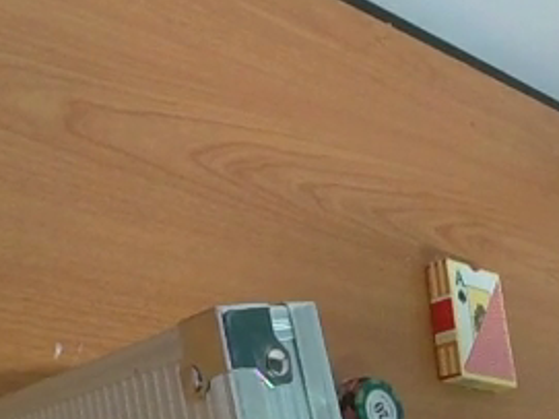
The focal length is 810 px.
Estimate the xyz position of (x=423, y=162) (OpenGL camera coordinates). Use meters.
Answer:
(0.118, 0.040, -0.692)

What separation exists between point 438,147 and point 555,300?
176 mm

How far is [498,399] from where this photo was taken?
645mm

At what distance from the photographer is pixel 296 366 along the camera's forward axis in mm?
190

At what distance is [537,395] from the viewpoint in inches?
26.86

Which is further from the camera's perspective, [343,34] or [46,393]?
[343,34]

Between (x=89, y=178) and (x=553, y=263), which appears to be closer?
(x=89, y=178)

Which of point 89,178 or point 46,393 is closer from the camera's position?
point 46,393

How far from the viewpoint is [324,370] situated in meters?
0.20

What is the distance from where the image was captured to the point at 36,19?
475mm

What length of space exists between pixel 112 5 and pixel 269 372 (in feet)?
1.29

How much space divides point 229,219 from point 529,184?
1.238 feet

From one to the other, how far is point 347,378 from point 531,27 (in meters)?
0.43

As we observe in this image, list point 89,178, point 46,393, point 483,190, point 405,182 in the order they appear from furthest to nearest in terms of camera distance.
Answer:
point 483,190 > point 405,182 > point 89,178 > point 46,393

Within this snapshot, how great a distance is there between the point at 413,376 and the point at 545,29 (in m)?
0.39

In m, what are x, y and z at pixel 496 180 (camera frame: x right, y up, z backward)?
(0.193, 0.026, -0.756)

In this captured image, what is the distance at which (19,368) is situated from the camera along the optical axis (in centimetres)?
39.5

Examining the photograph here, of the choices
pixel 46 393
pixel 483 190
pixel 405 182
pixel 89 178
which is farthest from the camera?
pixel 483 190

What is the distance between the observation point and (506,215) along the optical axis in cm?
74.6

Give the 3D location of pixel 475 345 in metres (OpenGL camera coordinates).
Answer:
(0.142, -0.100, -0.613)

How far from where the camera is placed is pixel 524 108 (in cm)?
84.0

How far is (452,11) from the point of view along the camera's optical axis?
76.7cm

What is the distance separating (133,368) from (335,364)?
35.2 cm
